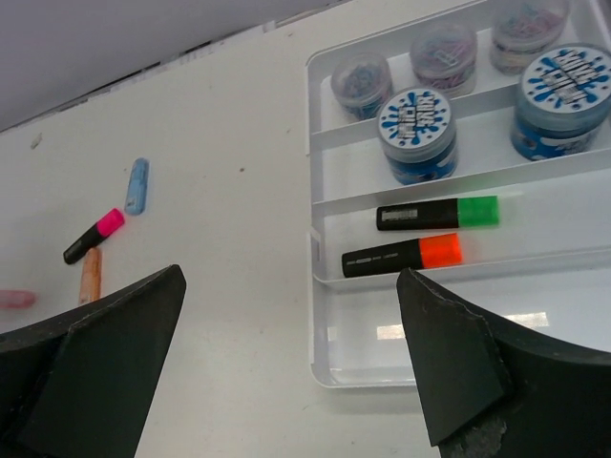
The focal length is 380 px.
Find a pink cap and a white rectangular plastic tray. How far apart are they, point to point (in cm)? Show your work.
Pink cap: at (113, 219), depth ≈ 50.1 cm
White rectangular plastic tray: at (537, 269), depth ≈ 29.9 cm
Difference in the image plane ≈ 45.0 cm
Depth difference = 50.1 − 29.9 = 20.2 cm
Total distance = √(difference in the image plane² + depth difference²) = √(45.0² + 20.2²) = 49.3 cm
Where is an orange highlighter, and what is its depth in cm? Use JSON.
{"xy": [92, 266], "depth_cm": 49.2}
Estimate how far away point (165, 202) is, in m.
0.493
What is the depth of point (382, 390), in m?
0.318
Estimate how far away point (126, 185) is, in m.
0.535
